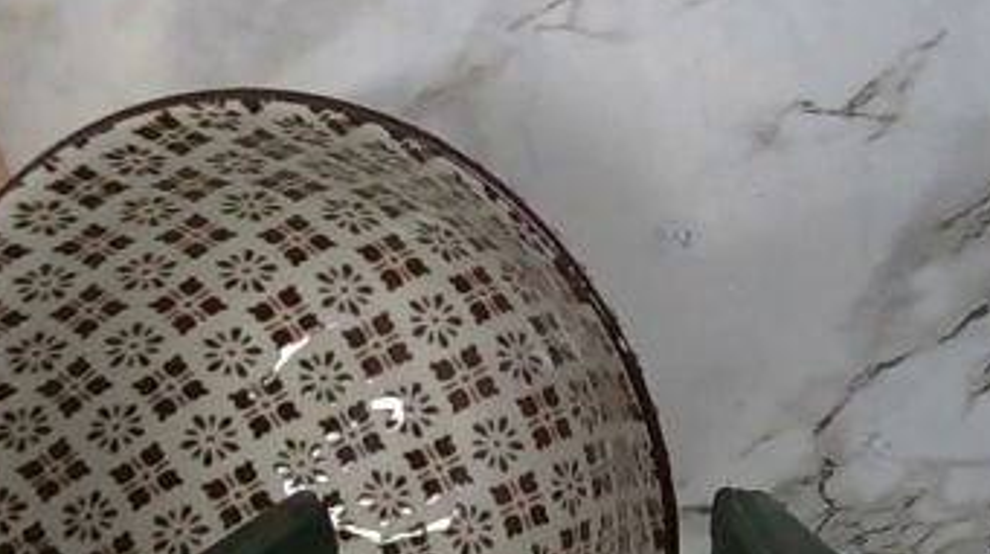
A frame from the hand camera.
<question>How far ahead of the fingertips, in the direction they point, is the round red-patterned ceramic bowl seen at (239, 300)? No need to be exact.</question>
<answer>2 inches.</answer>
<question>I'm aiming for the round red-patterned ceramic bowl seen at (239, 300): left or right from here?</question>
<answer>Left.</answer>
